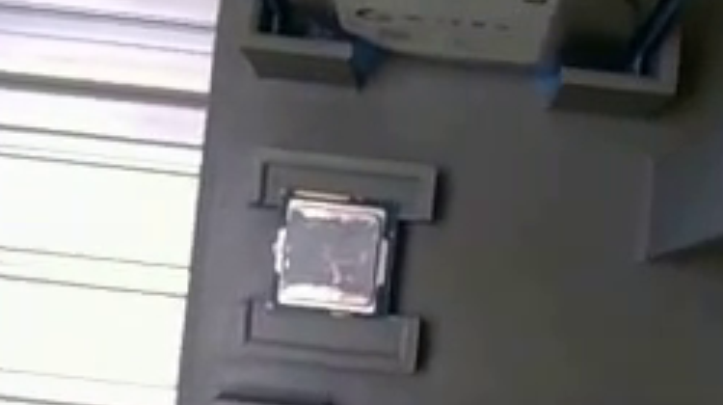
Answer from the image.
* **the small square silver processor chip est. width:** 34 mm
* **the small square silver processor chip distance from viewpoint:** 350 mm
